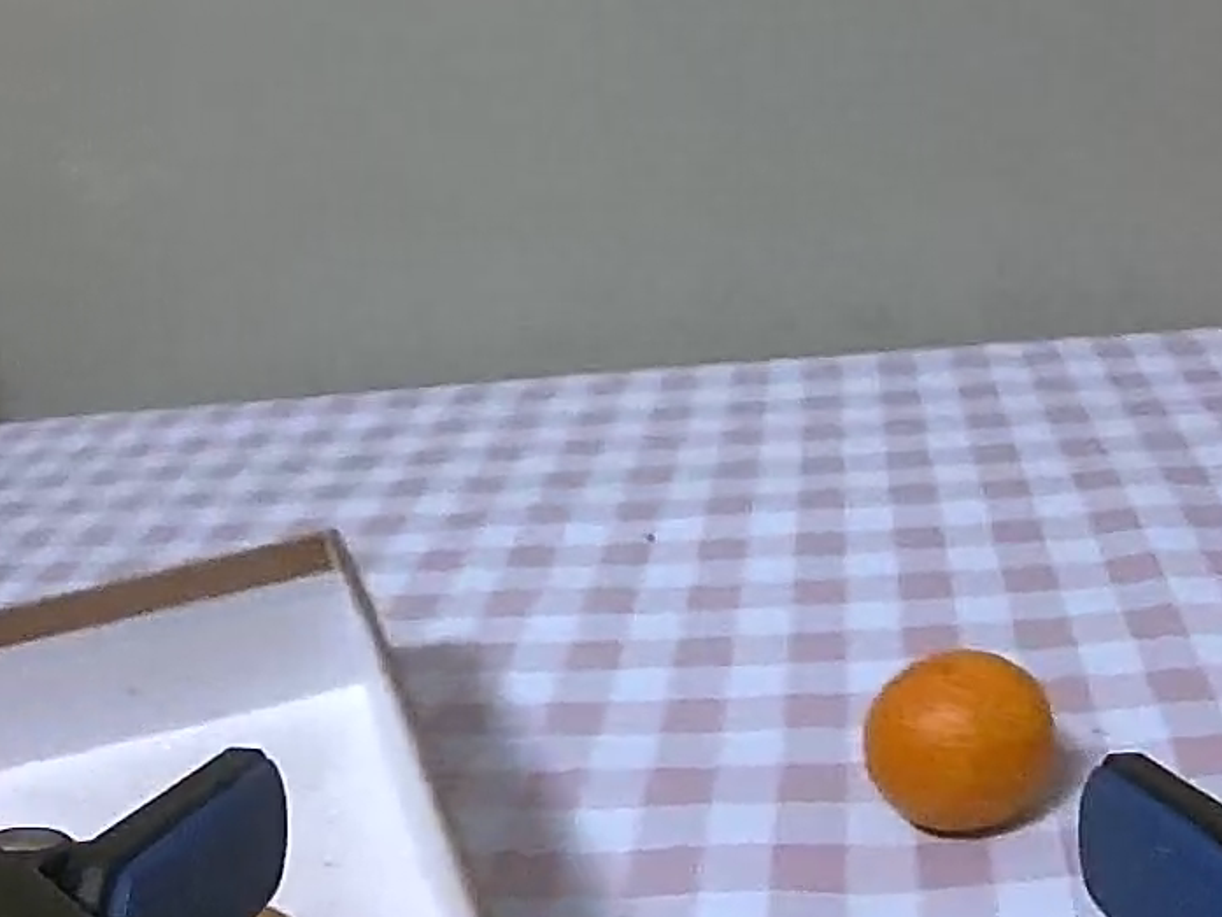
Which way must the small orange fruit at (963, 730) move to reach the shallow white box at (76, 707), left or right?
left
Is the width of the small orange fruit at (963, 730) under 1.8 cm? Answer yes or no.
no
